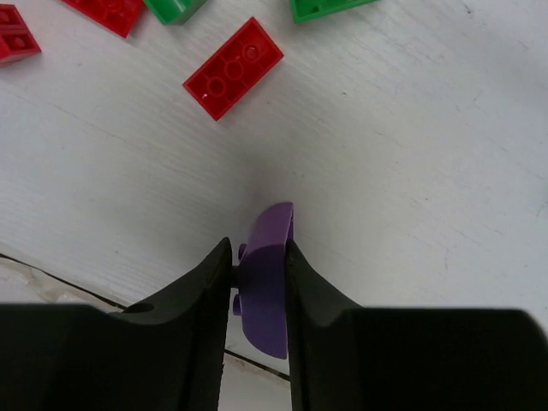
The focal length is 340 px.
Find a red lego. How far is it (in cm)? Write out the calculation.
Pixel: (250, 53)
Edge pixels: (199, 102), (268, 36)
Size in pixels = √((268 − 199)² + (102 − 36)²) = 95 px
Physical size ≈ 3.1 cm
Depth = focal length × physical size ÷ size in pixels = 340 × 3.1 ÷ 95 = 11.1 cm
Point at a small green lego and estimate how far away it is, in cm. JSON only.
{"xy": [174, 16], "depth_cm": 10.3}
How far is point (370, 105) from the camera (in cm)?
12.5
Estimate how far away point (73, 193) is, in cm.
15.2
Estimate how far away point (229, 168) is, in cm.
14.1
